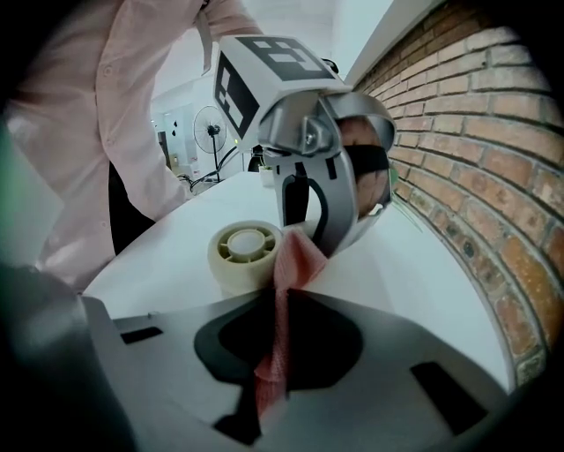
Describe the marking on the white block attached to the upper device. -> It has black-and-white square patterns that look like fiducial markers.
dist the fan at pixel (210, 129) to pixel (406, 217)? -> 242.1 cm
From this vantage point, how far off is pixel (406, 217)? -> 28.0 cm
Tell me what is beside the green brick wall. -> The wall is reddish-brown, not green; a white table is beside it.
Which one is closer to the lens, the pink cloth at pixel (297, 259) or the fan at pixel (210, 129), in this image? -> the pink cloth
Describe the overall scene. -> A wide-angle view shows a white table with a roll of tape on it and a strip of pink fabric held near the gripper in the foreground. Another gripper-like device reaches in from above, and a person in a light pink shirt stands on the left. A brick wall runs along the right side, and a standing fan is in the background.
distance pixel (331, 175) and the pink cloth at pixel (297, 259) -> 7.2 cm
